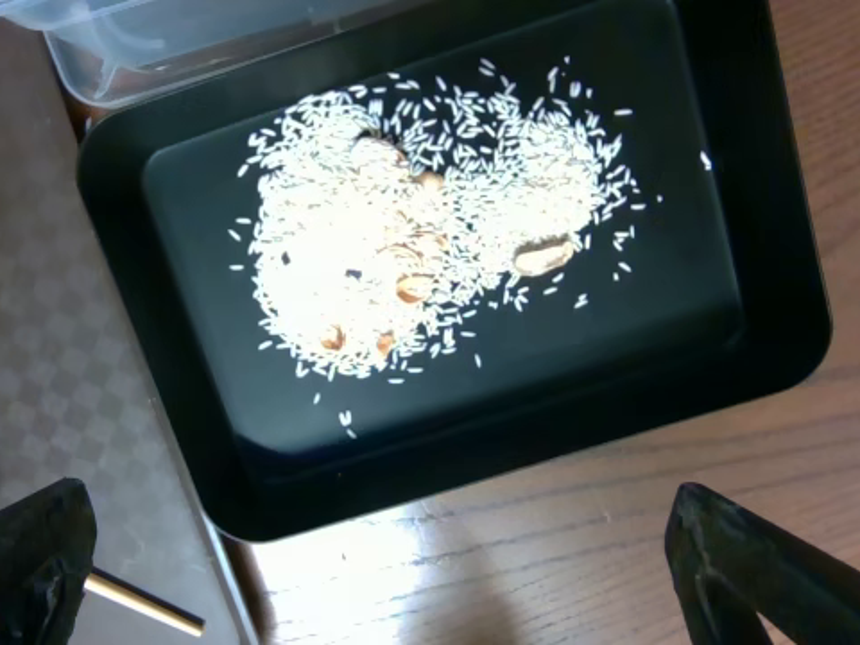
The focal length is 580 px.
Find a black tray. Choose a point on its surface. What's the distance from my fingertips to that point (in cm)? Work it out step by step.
Where the fingertips would meet: at (371, 533), depth ≈ 9.5 cm
Black tray: at (694, 337), depth ≈ 27.3 cm
Ahead = object depth − fingertip depth = 27.3 − 9.5 = 17.8 cm
Right of the fingertips ≈ 15.2 cm
Down from the fingertips ≈ -2.6 cm
Total distance = √(ahead² + right² + down²) = √(17.8² + 15.2² + (-2.6)²) = 23.6 cm
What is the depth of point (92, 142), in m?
0.225
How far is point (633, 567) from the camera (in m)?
0.295
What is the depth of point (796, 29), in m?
0.253
